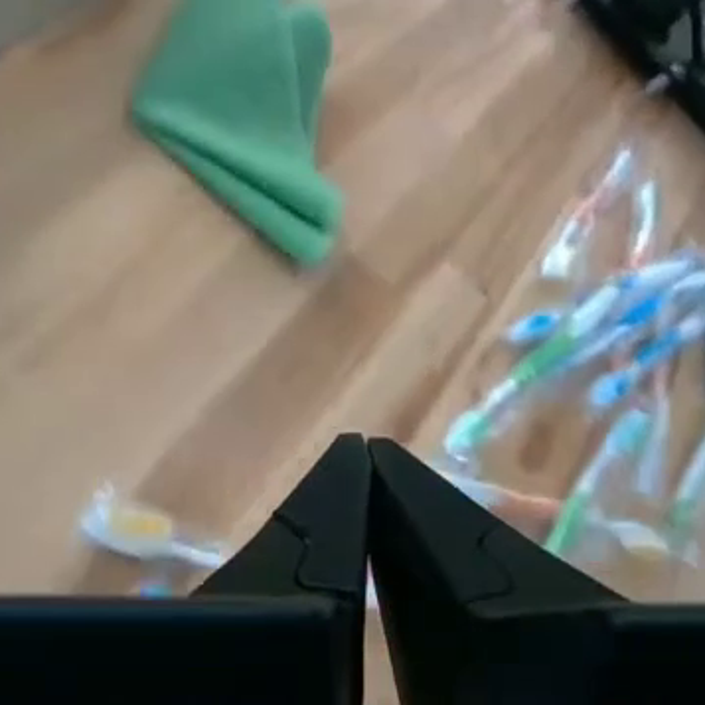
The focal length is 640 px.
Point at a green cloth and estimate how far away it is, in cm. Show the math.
Location: (226, 101)
Edge pixels: (143, 132), (316, 132)
Span in pixels = 316 - 143 = 173 px
Real span: about 9.7 cm
Distance from the camera = focal length * real span / span in pixels = 640 * 9.7 / 173 = 35.9 cm
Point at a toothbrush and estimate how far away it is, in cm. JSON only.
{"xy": [625, 441], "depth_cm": 38.7}
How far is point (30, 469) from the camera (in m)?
0.25
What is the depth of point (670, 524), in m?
0.38
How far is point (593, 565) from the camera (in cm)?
34.8
